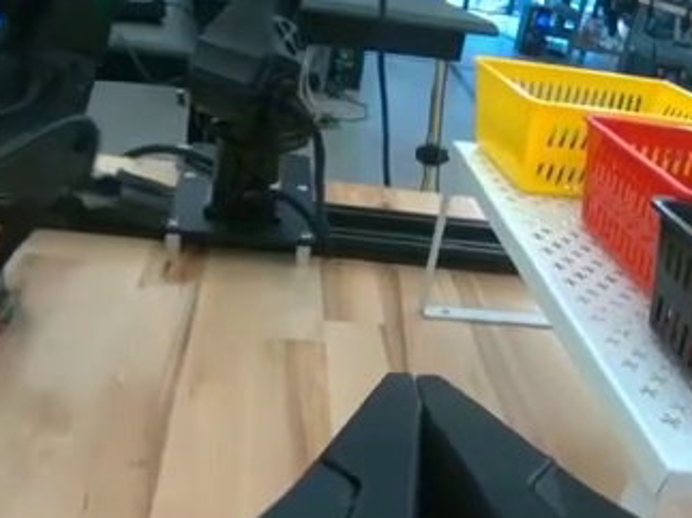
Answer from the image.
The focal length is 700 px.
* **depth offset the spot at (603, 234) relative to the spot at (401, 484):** 28 cm
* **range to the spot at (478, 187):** 42 cm
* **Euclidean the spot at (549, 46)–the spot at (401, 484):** 437 cm
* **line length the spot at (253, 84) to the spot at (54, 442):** 28 cm
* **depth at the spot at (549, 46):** 408 cm
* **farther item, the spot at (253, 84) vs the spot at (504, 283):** the spot at (504, 283)
